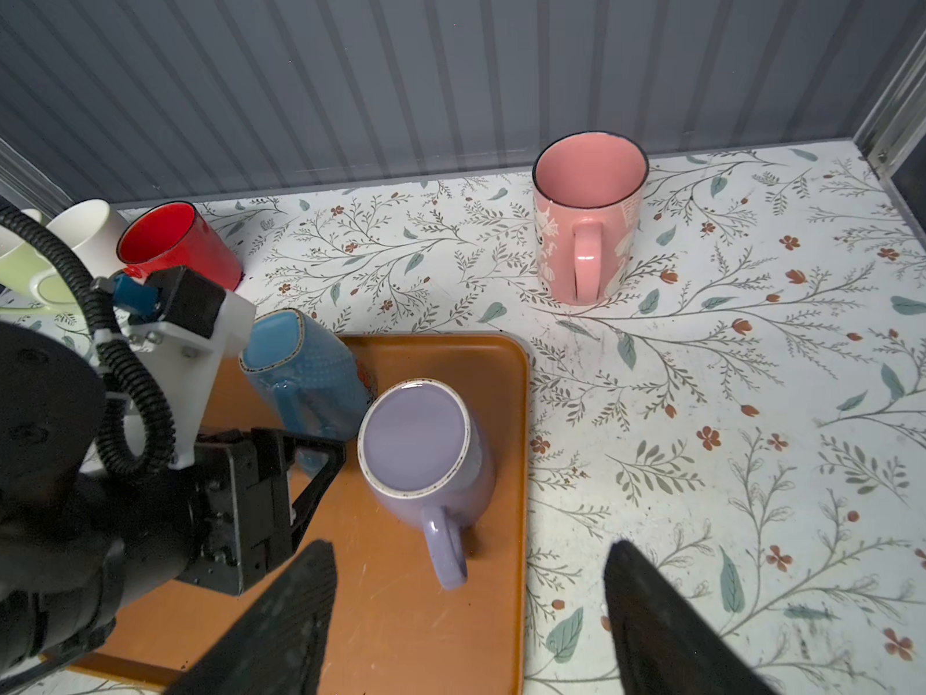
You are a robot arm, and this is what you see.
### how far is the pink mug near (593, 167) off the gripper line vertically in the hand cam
5.9 cm up.

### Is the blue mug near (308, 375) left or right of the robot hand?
Left.

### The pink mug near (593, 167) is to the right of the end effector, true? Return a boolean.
True

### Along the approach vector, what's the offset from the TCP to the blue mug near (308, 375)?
18.2 cm.

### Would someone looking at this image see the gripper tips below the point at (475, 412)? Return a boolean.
True.

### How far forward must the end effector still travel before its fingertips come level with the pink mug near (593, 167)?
30.1 cm.

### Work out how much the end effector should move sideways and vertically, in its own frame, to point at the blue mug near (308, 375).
11.5 cm left and 6.2 cm down.

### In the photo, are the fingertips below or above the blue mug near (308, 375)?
Below.

